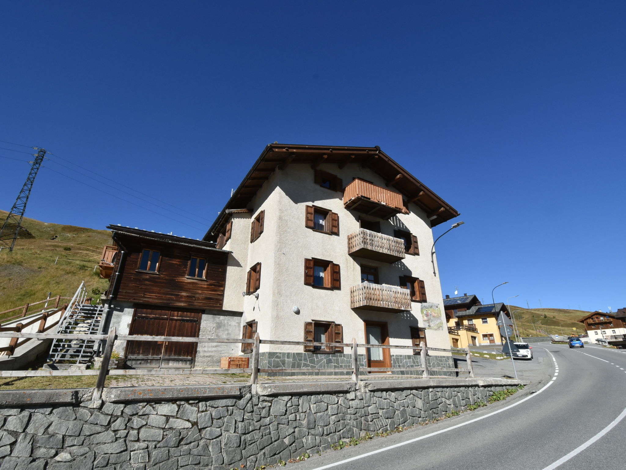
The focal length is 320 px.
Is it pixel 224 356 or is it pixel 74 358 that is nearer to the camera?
pixel 74 358

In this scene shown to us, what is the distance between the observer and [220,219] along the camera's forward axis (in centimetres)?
2266

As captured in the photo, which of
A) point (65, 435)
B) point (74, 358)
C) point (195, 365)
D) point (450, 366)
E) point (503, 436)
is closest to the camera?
point (65, 435)

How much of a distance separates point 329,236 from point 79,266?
4452 cm

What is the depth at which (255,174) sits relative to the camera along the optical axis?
18969 millimetres

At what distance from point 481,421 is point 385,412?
3.36 meters

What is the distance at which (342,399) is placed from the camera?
9430mm

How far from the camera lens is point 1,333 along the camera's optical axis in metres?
8.62

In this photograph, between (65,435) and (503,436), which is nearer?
(65,435)

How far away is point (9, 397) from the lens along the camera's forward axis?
17.9 feet

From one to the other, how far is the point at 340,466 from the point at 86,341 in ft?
46.6

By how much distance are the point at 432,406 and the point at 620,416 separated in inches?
228

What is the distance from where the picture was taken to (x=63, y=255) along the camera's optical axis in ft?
175

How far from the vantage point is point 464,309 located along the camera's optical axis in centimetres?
6175

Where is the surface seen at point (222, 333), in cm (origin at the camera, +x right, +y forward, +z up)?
(-498, 1766, -542)

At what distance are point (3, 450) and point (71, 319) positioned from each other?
44.0 feet

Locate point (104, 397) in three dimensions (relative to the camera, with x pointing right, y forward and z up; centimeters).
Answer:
(-408, 625, -316)

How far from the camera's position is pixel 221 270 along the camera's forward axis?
1877 centimetres

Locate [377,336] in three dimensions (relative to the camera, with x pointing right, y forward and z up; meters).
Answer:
(3.61, 18.05, -5.69)

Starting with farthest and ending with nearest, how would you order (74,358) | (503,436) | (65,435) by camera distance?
(74,358) > (503,436) > (65,435)

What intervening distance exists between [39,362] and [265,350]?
1014 centimetres

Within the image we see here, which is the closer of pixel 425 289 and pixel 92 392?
pixel 92 392

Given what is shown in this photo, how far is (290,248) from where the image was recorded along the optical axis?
16.6 meters
